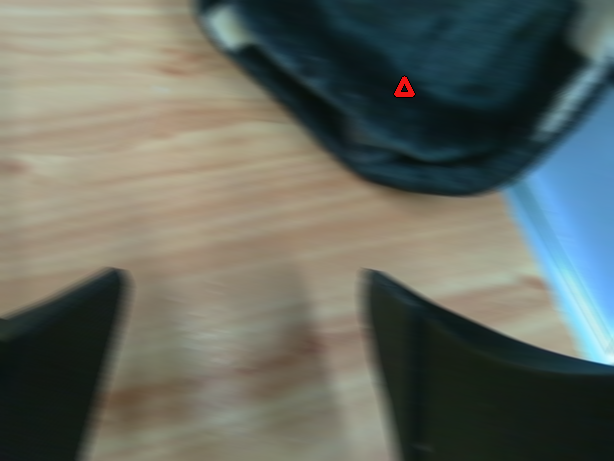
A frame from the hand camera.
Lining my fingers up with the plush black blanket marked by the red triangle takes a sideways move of 0.070 m right.
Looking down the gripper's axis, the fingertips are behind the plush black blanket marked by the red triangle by 0.086 m.
